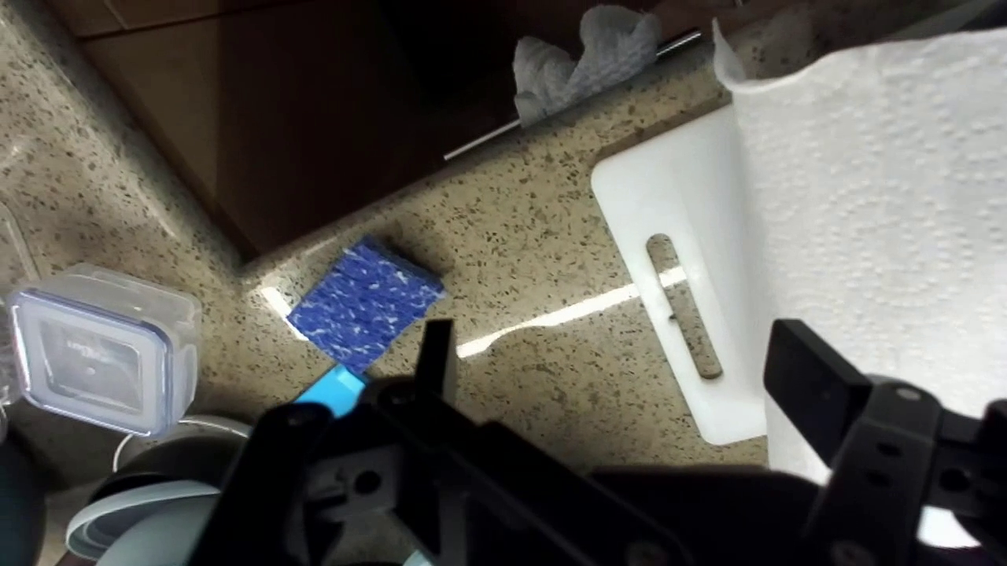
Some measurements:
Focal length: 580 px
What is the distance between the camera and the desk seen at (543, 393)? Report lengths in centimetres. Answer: 44.8cm.
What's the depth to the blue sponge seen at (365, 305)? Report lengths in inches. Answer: 15.6in.
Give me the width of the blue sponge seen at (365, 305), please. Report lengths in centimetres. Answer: 6.8cm.
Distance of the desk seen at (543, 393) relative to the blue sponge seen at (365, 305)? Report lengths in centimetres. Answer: 15.3cm.
